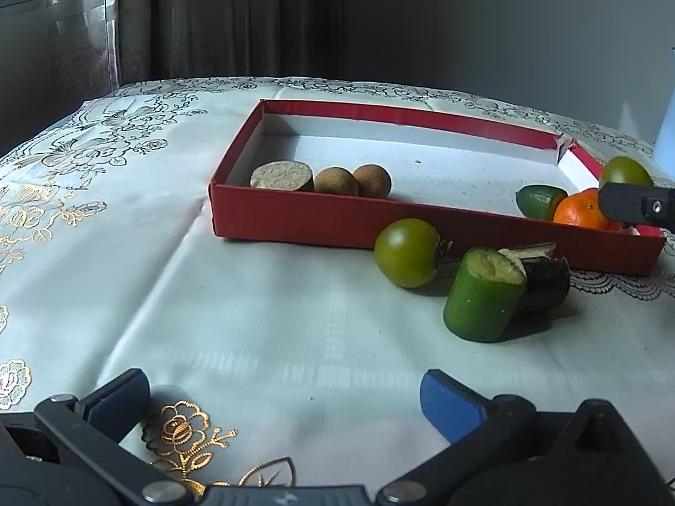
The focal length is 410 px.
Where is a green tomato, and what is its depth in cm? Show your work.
Location: (408, 250)
Endpoints: (385, 227), (435, 276)
Span in the image = √((435 − 385)² + (276 − 227)²) = 70 px
Physical span ≈ 3.4 cm
Depth = focal length × physical span / span in the image = 410 × 3.4 / 70 = 19.9 cm
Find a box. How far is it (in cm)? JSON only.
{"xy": [457, 170], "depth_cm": 31.8}
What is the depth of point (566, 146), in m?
0.34
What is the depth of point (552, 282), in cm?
16.9
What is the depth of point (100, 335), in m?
0.17
